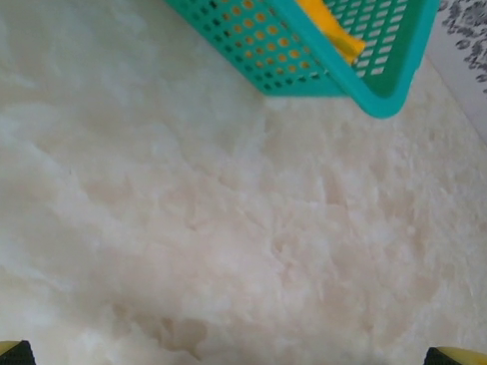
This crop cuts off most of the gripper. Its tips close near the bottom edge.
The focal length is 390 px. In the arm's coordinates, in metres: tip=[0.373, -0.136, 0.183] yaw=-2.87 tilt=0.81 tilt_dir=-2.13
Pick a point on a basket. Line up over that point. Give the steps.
Basket: at (247, 17)
Where the gripper would land: (48, 292)
Gap right in the picture ~ 0.091 m
Gap up in the picture ~ 0.166 m
Picture right, in the arm's axes = (cos(yaw), sin(yaw)) = (cos(-2.87), sin(-2.87)) = (-0.963, -0.268)
Picture up, in the arm's axes = (-sin(yaw), cos(yaw)) = (0.268, -0.963)
Move = gap right * picture right + gap up * picture up = 0.091 * (-0.963, -0.268) + 0.166 * (0.268, -0.963) = (-0.043, -0.184) m
Goal = tip + move = (0.373, -0.136) + (-0.043, -0.184) = (0.330, -0.320) m
Length of the move = sqrt((-0.043)**2 + (-0.184)**2) = 0.189 m
Lined up already (within 0.02 m)? 0.189 >= 0.02, so no
